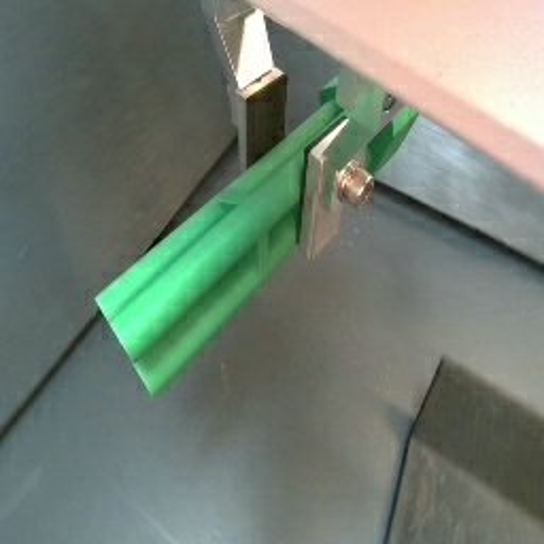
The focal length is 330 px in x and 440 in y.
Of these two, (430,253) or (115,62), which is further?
(430,253)

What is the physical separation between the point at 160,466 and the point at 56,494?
0.186ft

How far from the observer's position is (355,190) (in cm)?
12.2

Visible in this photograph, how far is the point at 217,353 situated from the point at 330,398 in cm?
7.7

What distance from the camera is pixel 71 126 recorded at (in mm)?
219

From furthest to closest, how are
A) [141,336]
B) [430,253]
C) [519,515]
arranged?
1. [430,253]
2. [519,515]
3. [141,336]

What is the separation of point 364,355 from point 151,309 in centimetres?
16.6

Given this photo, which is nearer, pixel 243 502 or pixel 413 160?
pixel 243 502

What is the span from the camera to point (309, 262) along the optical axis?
260 mm

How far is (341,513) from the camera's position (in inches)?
7.17

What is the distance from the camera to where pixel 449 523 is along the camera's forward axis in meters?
0.174

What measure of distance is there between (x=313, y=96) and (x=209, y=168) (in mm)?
108

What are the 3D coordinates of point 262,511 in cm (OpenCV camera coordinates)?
(-0.2, 9.8, 18.2)

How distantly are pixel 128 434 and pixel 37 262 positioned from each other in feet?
0.321

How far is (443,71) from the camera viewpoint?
63mm

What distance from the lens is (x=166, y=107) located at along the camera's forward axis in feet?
0.876

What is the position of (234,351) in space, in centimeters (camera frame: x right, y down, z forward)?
(-2.1, 3.9, 22.4)

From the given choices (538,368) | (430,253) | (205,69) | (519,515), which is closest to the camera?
(519,515)

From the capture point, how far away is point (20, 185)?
0.655 feet

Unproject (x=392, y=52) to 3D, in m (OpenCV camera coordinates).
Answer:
(0.026, -0.034, 0.067)

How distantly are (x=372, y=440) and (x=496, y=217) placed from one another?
0.172m

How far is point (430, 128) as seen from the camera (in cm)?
27.4

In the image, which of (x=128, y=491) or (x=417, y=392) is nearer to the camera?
(x=128, y=491)
